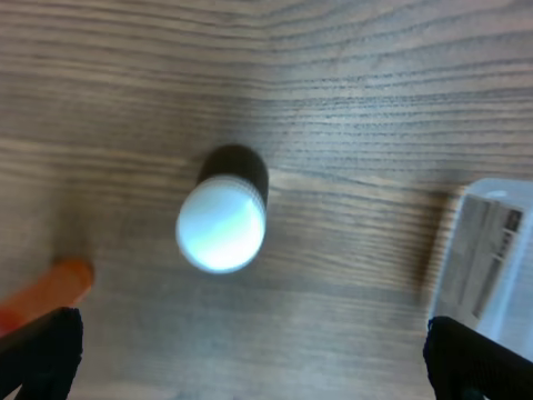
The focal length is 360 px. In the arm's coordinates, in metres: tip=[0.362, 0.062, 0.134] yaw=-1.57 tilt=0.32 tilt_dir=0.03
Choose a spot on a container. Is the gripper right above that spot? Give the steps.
Container: pixel (521, 287)
Spot straight below the gripper: (253, 225)
Offset right in the image ≈ 0.177 m
Offset up in the image ≈ -0.040 m
Image right, in the arm's axes = (cos(yaw), sin(yaw)) = (cos(-1.57), sin(-1.57)) = (0.001, -1.000)
Image up, in the arm's axes = (-sin(yaw), cos(yaw)) = (1.000, 0.001)
Move = offset right * image right + offset up * image up = 0.177 * (0.001, -1.000) + (-0.040) * (1.000, 0.001) = (-0.040, -0.177) m
Target = tip + move = (0.362, 0.062) + (-0.040, -0.177) = (0.322, -0.115) m
Length of the move = sqrt((-0.040)^2 + (-0.177)^2) = 0.181 m
Lined up (within 0.02 m)? 0.181 >= 0.02, so no
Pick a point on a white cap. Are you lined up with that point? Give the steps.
White cap: pixel (222, 212)
Spot straight below the gripper: (253, 225)
Offset right in the image ≈ -0.010 m
Offset up in the image ≈ 0.025 m
Image right, in the arm's axes = (cos(yaw), sin(yaw)) = (cos(-1.57), sin(-1.57)) = (0.001, -1.000)
Image up, in the arm's axes = (-sin(yaw), cos(yaw)) = (1.000, 0.001)
Move = offset right * image right + offset up * image up = -0.010 * (0.001, -1.000) + 0.025 * (1.000, 0.001) = (0.025, 0.010) m
Target = tip + move = (0.362, 0.062) + (0.025, 0.010) = (0.387, 0.072) m
Length of the move = sqrt(0.025^2 + 0.010^2) = 0.027 m
Lined up (within 0.02 m)? 0.027 >= 0.02, so no
